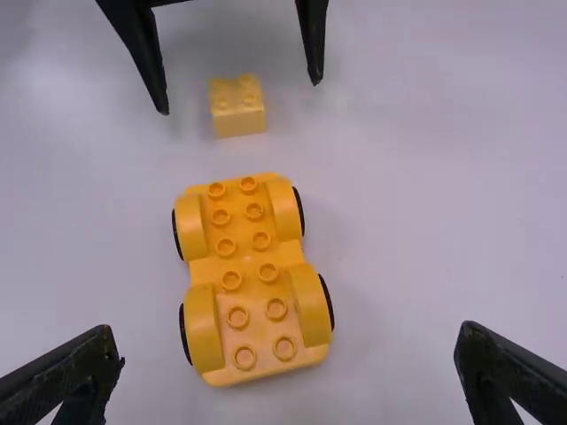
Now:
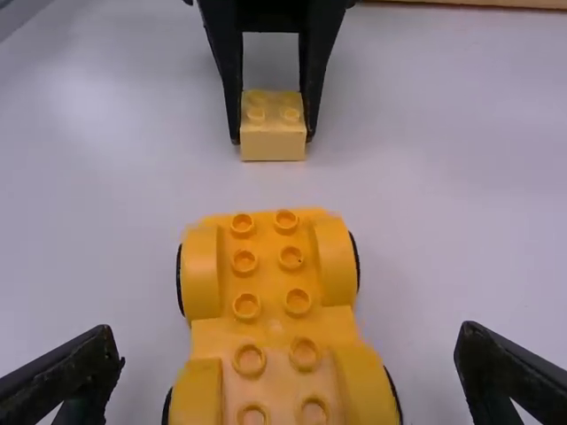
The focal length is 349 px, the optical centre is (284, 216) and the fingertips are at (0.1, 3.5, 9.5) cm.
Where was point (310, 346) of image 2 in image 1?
[272, 268]
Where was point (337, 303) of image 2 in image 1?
[289, 238]
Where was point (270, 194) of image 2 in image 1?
[238, 163]
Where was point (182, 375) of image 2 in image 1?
[189, 295]
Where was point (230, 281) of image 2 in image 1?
[212, 231]
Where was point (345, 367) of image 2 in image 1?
[292, 278]
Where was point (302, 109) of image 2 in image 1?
[259, 89]
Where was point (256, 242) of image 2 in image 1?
[228, 202]
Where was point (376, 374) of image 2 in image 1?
[311, 279]
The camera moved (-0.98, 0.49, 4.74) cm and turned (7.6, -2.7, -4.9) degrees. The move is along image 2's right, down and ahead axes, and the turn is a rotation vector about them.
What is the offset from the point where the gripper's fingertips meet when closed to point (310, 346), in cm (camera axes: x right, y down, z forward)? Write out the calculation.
Same point in image 1: (272, 268)
Lens distortion: small
Without the rotation = (272, 268) rotated by (-7.6, 2.7, 4.9) degrees = (282, 316)
Shift in y = 316 − 346 = -30 px
Pixels from centre = 316 − 216 = 100 px
Depth = (focal length × move down − pixels from centre × move ahead) / shift = (349 × 0.49 − 100 × 4.74) / (-30) = (171.01 − 474) / (-30) = -302.99 / (-30) = 10.1 cm
Right of the camera = (x − centre x) × depth / focal length = (310 − 284) × 10.1 / 349 = 0.8 cm
Down from the camera = (y − centre y) × depth / focal length = (346 − 216) × 10.1 / 349 = 3.8 cm
From the fingertips = (right, down, depth) − fingertips = (0.8, 3.8, 10.1) − (0.1, 3.5, 9.5) = (0.7, 0.3, 0.6) cm
Is that point where the fingertips would close? yes
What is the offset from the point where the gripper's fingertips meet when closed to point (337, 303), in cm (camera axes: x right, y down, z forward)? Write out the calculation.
Same point in image 1: (289, 238)
Lens distortion: small
Without the rotation = (289, 238) rotated by (-7.6, 2.7, 4.9) degrees = (302, 286)
Shift in x = 302 − 337 = -35 px
Pixels from centre = 302 − 284 = 18 px
Depth = (focal length × move right − pixels from centre × move ahead) / shift = (349 × (-0.98) − 18 × 4.74) / (-35) = (-342.02 − 85.32) / (-35) = -427.34 / (-35) = 12.2 cm
Right of the camera = (x − centre x) × depth / focal length = (337 − 284) × 12.2 / 349 = 1.9 cm
Down from the camera = (y − centre y) × depth / focal length = (303 − 216) × 12.2 / 349 = 3.0 cm
From the fingertips = (right, down, depth) − fingertips = (1.9, 3.0, 12.2) − (0.1, 3.5, 9.5) = (1.8, -0.5, 2.7) cm
Is that point where the fingertips would close? no
